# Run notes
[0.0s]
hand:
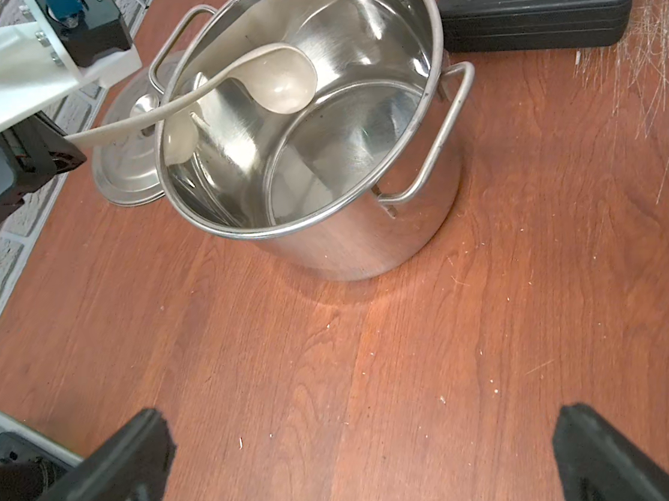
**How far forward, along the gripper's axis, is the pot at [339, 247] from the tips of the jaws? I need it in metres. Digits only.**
0.211

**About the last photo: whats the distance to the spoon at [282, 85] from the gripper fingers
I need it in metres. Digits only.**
0.409

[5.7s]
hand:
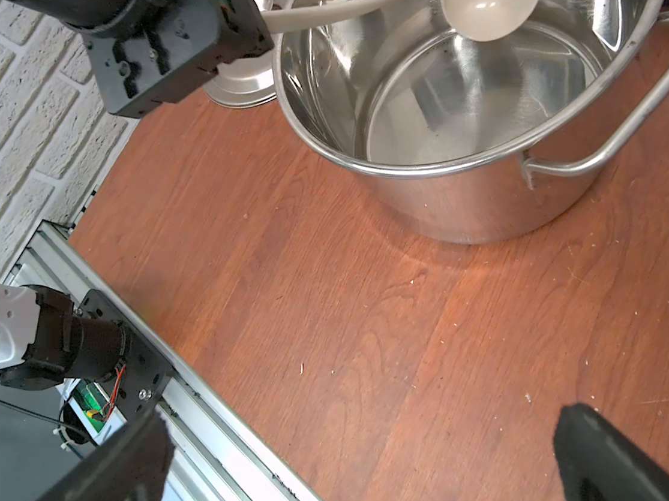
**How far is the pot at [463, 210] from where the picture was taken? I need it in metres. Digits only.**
0.292

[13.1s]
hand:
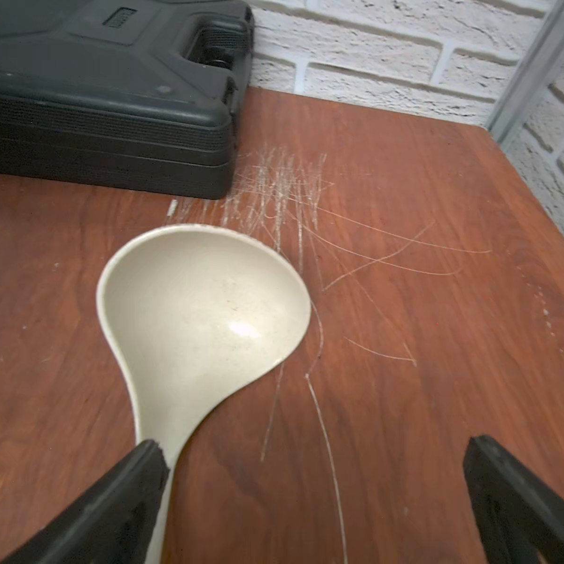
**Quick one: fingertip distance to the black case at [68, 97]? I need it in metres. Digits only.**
0.216

